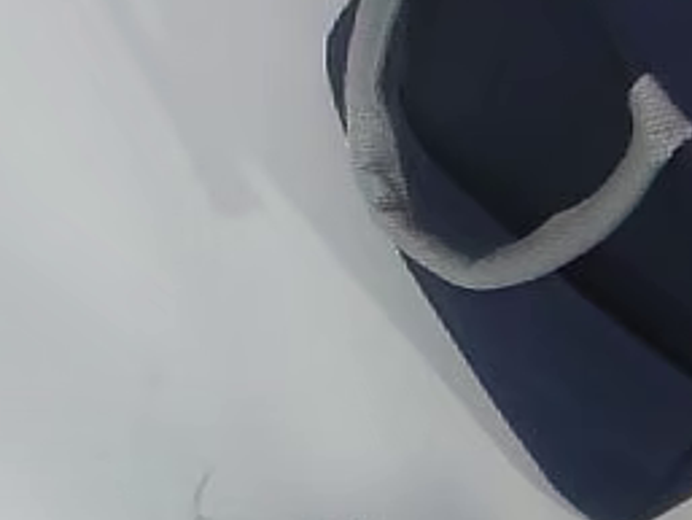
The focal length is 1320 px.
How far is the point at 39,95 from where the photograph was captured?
1.767ft

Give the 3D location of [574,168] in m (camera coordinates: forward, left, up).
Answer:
(0.379, -0.066, 0.027)

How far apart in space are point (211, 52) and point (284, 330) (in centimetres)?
12.2

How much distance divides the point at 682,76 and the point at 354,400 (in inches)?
8.64

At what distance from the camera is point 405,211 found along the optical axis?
441 millimetres

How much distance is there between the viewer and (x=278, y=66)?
55.6 cm

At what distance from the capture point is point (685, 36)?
331 millimetres

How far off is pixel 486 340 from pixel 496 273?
68 mm

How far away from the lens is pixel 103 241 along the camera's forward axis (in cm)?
51.9

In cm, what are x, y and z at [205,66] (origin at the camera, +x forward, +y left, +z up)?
(55.2, 5.6, 7.9)

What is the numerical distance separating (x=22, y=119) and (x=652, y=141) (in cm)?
28.8

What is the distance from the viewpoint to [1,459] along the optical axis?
485 millimetres

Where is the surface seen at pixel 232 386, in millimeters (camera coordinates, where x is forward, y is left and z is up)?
(503, 42, -47)

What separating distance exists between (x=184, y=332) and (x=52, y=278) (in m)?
0.052

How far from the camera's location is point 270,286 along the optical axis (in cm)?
51.9

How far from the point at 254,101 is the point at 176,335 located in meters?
0.104

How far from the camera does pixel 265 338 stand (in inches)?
20.15

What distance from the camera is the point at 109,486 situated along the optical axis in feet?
1.591
